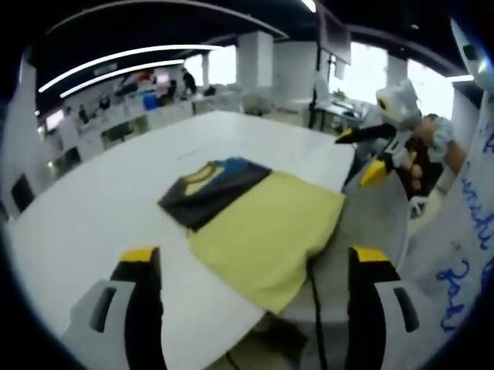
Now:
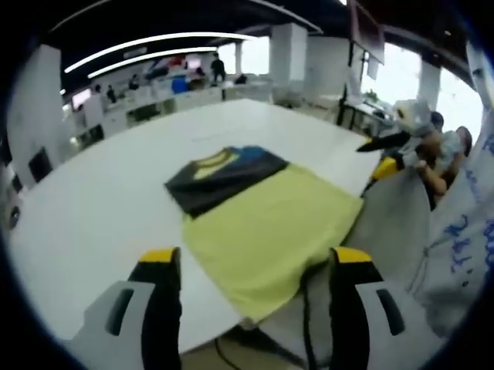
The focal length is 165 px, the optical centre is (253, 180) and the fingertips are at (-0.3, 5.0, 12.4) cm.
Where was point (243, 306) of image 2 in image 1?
[261, 302]
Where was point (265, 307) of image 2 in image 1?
[282, 299]
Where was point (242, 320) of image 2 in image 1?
[265, 314]
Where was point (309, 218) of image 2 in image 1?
[301, 217]
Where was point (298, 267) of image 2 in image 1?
[301, 259]
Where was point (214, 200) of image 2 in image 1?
[210, 213]
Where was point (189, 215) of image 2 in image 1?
[190, 229]
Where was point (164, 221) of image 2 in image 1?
[166, 238]
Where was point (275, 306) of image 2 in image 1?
[289, 296]
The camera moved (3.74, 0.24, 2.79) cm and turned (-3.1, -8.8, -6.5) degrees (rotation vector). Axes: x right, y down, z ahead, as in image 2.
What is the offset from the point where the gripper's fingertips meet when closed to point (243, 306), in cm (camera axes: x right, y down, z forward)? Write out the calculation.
Same point in image 1: (261, 302)
Lens distortion: large, but it has little effect on this depth
Without the rotation = (261, 302) rotated by (3.1, 8.8, 6.5) degrees = (273, 292)
Shift in x = 273 - 243 = 30 px
Pixels from centre = 273 - 253 = 20 px
Depth = (focal length * move right - pixels from centre * move ahead) / shift = (165 * 3.74 - 20 * 2.79) / 30 = (617.1 - 55.8) / 30 = 561.3 / 30 = 18.7 cm
Right of the camera ~ -1.4 cm
Down from the camera ~ 18.2 cm
Offset = (right, down, depth) - fingertips = (-1.4, 18.2, 18.7) - (-0.3, 5.0, 12.4) = (-1.1, 13.2, 6.3) cm
Between the fingers? no
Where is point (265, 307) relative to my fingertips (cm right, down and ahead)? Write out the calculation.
Same point in image 1: (282, 299)
Lens distortion: large, but it has little effect on this depth
Without the rotation = (282, 299) rotated by (3.1, 8.8, 6.5) degrees = (294, 293)
Shift in x = 294 - 265 = 29 px
Pixels from centre = 294 - 253 = 41 px
Depth = (focal length * move right - pixels from centre * move ahead) / shift = (165 * 3.74 - 41 * 2.79) / 29 = (617.1 - 114.39) / 29 = 502.71 / 29 = 17.3 cm
Right of the camera ~ 1.7 cm
Down from the camera ~ 17.2 cm
Offset = (right, down, depth) - fingertips = (1.7, 17.2, 17.3) - (-0.3, 5.0, 12.4) = (2.0, 12.2, 4.9) cm
Between the fingers? no
